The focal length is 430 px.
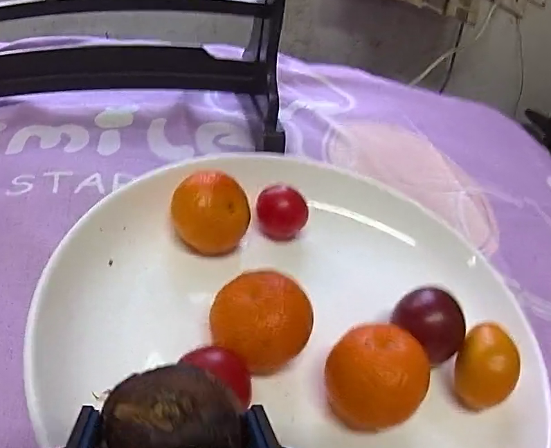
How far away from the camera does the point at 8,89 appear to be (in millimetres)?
297

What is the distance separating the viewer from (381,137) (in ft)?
1.253

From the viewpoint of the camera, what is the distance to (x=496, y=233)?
326 mm

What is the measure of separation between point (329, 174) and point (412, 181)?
0.104 meters

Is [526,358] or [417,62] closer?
[526,358]

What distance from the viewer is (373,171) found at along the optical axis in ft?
1.114

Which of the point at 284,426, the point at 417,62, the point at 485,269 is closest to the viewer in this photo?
the point at 284,426

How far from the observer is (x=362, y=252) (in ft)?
0.852

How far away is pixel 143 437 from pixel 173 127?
27.2cm

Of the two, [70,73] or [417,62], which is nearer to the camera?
[70,73]

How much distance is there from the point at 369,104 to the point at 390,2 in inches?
26.44

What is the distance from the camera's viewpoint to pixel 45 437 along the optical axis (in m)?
0.108

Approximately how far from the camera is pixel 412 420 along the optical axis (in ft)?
0.598

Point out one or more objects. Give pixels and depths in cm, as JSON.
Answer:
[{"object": "white plate", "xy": [108, 288], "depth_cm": 19.0}, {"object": "black wooden stand", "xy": [66, 59], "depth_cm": 30.4}, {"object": "dark brown fruit", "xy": [174, 444], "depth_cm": 9.0}]

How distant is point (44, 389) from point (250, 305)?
8.6 centimetres

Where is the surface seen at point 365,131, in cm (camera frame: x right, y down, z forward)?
(8.5, -8.7, 38.4)

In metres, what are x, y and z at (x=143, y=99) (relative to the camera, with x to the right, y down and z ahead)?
(-0.109, -0.113, 0.354)

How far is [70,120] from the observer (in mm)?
312
